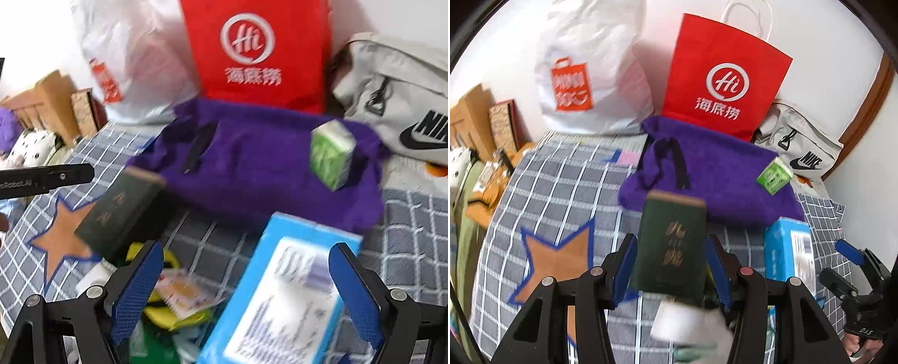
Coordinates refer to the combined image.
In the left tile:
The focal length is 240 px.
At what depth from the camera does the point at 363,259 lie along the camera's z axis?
22.1cm

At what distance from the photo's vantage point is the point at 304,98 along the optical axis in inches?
13.86

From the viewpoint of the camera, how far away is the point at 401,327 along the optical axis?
0.153ft

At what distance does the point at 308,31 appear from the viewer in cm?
26.9

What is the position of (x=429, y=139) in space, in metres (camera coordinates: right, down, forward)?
(0.304, -0.064, 0.252)

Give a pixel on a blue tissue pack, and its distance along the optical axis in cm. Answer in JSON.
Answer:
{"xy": [278, 308], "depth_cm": 16.2}

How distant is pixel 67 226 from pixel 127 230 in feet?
0.621

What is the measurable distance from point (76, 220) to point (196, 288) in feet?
0.845

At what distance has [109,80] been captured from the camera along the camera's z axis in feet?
1.265

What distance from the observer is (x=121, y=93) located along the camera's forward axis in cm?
40.3

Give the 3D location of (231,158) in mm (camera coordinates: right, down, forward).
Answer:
(11, -36, 357)

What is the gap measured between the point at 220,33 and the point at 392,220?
372 millimetres

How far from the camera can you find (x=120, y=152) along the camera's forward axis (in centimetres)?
44.4

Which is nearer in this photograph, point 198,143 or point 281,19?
point 281,19

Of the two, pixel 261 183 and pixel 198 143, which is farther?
pixel 198 143

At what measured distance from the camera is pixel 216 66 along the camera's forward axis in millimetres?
383

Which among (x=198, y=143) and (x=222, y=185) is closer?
(x=222, y=185)

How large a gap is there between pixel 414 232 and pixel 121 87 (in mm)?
518
